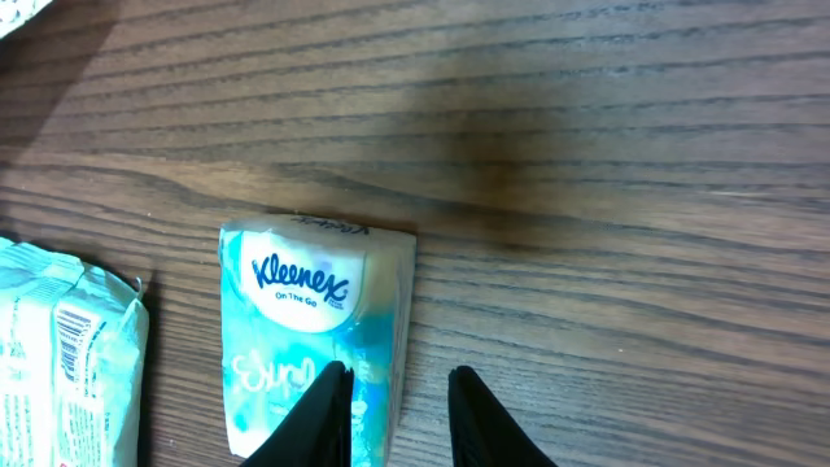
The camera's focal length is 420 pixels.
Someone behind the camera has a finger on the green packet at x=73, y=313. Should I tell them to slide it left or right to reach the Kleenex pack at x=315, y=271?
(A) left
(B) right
B
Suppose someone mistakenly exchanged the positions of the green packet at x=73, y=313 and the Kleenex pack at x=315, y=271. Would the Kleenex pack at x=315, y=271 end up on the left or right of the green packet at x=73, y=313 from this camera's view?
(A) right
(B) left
B
